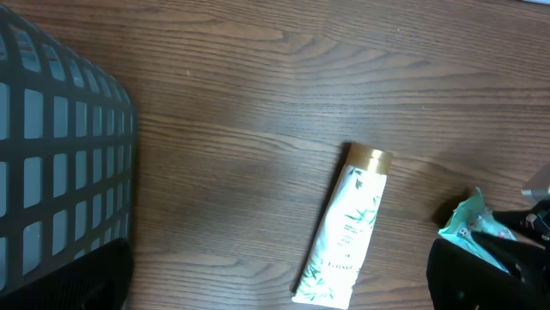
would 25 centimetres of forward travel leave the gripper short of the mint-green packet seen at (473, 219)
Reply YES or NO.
NO
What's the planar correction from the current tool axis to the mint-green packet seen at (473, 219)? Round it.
23 centimetres right, 14 centimetres down
